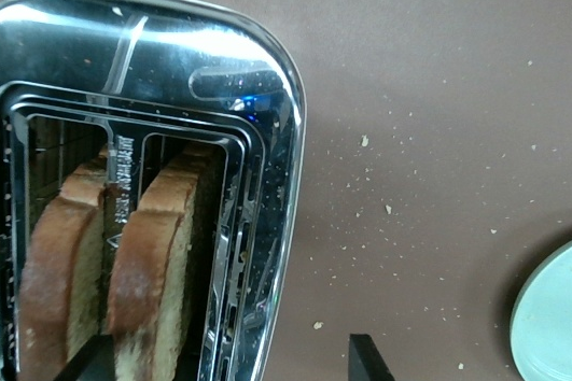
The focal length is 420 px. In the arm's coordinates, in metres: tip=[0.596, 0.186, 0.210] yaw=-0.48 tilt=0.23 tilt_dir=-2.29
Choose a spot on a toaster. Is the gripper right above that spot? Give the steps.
Toaster: at (138, 44)
Where the gripper would land: (241, 295)
Offset right in the image ≈ -0.038 m
Offset up in the image ≈ 0.114 m
Image right, in the arm's axes = (cos(yaw), sin(yaw)) = (cos(-0.48), sin(-0.48)) = (0.887, -0.462)
Image up, in the arm's axes = (-sin(yaw), cos(yaw)) = (0.462, 0.887)
Move = offset right × image right + offset up × image up = -0.038 × (0.887, -0.462) + 0.114 × (0.462, 0.887) = (0.019, 0.119) m
New position = tip + move = (0.596, 0.186) + (0.019, 0.119) = (0.615, 0.305) m
Length of the move = √(0.019² + 0.119²) = 0.121 m
Lined up (within 0.02 m)? 0.121 ≥ 0.02, so no
